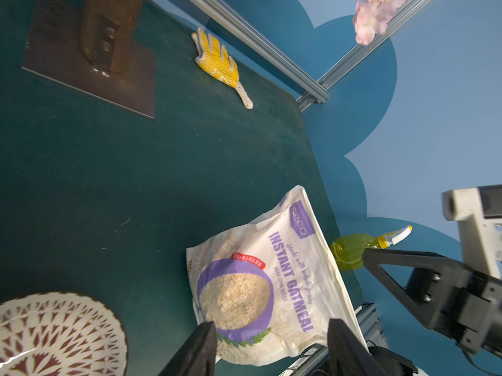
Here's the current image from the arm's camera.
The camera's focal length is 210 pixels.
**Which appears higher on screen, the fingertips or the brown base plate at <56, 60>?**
The brown base plate at <56, 60> is higher in the image.

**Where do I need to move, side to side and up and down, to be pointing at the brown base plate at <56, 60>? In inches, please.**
10.5in to the left and 4.6in up.

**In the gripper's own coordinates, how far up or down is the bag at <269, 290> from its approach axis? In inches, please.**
Move 3.1in down.

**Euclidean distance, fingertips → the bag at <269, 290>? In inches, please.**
4.6in.

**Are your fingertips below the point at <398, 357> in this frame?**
No.

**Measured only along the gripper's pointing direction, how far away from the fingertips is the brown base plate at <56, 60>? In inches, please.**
About 9.6in, forward only.

